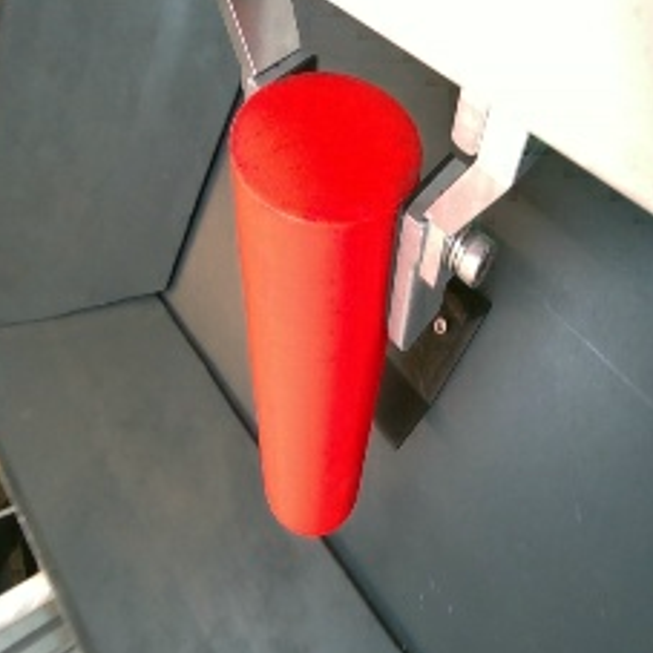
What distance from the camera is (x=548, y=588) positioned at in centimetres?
33.1

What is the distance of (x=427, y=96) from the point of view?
1.162 feet

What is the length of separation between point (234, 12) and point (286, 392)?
0.280ft

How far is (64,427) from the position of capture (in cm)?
46.9

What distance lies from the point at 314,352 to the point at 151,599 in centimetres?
36.4

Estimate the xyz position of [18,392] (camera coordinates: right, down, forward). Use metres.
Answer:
(-0.338, 0.055, 0.486)

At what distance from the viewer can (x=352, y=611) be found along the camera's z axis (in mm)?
400

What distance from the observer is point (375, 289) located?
12.0 cm

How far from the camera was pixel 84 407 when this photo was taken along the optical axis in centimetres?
47.7

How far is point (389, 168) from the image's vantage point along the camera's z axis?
112 mm

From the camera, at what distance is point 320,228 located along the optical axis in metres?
0.103

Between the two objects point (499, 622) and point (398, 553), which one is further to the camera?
point (398, 553)

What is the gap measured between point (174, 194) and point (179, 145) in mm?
40

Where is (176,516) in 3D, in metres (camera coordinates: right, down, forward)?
(-0.146, 0.139, 0.433)

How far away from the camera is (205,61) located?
429 mm

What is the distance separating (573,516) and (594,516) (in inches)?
0.50

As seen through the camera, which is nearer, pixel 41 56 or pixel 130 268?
pixel 41 56

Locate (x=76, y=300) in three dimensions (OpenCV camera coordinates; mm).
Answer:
(-289, -22, 514)

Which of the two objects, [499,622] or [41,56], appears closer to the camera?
[499,622]

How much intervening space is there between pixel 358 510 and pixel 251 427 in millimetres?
133

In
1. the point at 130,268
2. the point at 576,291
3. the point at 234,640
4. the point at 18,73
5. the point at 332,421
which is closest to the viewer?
the point at 332,421

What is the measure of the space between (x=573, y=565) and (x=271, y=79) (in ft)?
1.078

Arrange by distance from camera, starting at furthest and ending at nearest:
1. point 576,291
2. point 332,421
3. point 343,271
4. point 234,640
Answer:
point 234,640 → point 576,291 → point 332,421 → point 343,271
